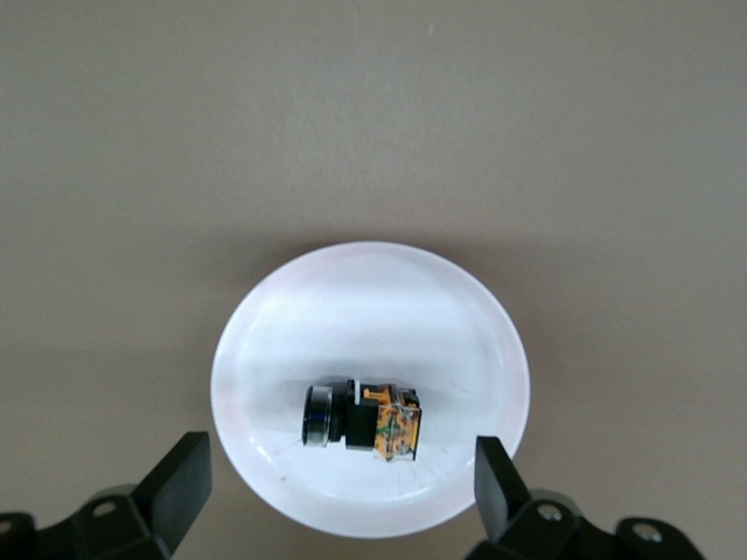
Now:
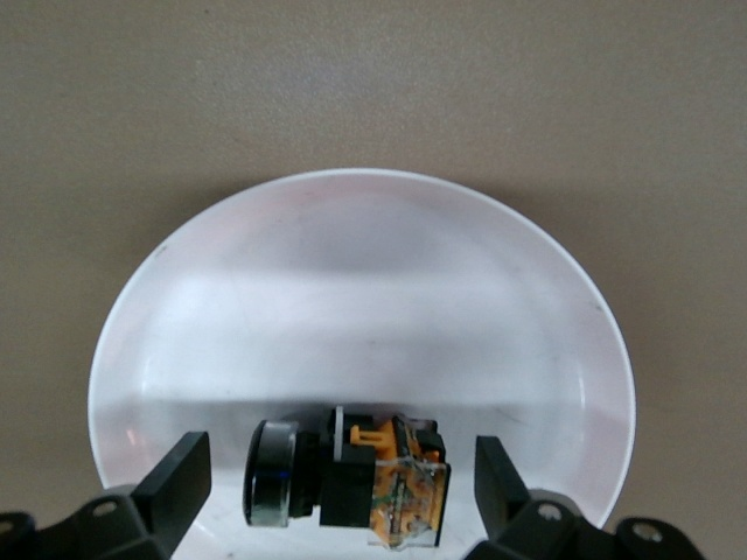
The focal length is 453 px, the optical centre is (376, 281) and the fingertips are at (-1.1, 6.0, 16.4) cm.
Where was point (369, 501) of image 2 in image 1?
[374, 430]
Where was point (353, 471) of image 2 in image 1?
[365, 411]
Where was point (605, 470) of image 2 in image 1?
[513, 416]
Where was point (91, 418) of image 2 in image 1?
[213, 382]
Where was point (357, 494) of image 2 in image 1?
[368, 426]
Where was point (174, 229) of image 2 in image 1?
[267, 273]
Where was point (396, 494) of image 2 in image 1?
[390, 426]
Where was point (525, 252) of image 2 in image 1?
[465, 288]
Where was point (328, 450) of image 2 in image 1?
[351, 399]
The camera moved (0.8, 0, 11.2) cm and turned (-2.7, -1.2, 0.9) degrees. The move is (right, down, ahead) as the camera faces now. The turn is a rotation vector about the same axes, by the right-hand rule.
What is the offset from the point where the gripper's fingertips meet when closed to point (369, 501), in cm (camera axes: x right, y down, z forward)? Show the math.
Match in image 1: (374, 430)
Lens distortion: small
With the camera's turn undone = (374, 430) rotated by (2.7, 1.2, -0.9) degrees = (386, 407)
Disparity in y = 407 - 501 = -94 px
Pixels from centre = 407 - 281 = 126 px
Depth = (focal length * move down - pixels from centre * move ahead) / disparity = (453 * 0 - 126 * 11.2) / (-94) = (0 - 1411.2) / (-94) = -1411.2 / (-94) = 15.0 cm
Right of the camera = (x - centre x) * depth / focal length = (369 - 376) * 15.0 / 453 = -0.2 cm
Down from the camera = (y - centre y) * depth / focal length = (501 - 281) * 15.0 / 453 = 7.3 cm
From the fingertips = (right, down, depth) - fingertips = (-0.2, 7.3, 15.0) - (-1.1, 6.0, 16.4) = (0.9, 1.3, -1.4) cm
Would closing now pinch that exact spot? maybe
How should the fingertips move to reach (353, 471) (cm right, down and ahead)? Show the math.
Match in image 1: (365, 411)
Lens distortion: small
With the camera's turn undone = (365, 411) rotated by (2.7, 1.2, -0.9) degrees = (376, 388)
Disparity in y = 388 - 471 = -83 px
Pixels from centre = 388 - 281 = 107 px
Depth = (focal length * move down - pixels from centre * move ahead) / disparity = (453 * 0 - 107 * 11.2) / (-83) = (0 - 1198.4) / (-83) = -1198.4 / (-83) = 14.4 cm
Right of the camera = (x - centre x) * depth / focal length = (353 - 376) * 14.4 / 453 = -0.7 cm
Down from the camera = (y - centre y) * depth / focal length = (471 - 281) * 14.4 / 453 = 6.0 cm
From the fingertips = (right, down, depth) - fingertips = (-0.7, 6.0, 14.4) - (-1.1, 6.0, 16.4) = (0.4, 0.0, -2.0) cm
Would closing now pinch that exact spot? yes
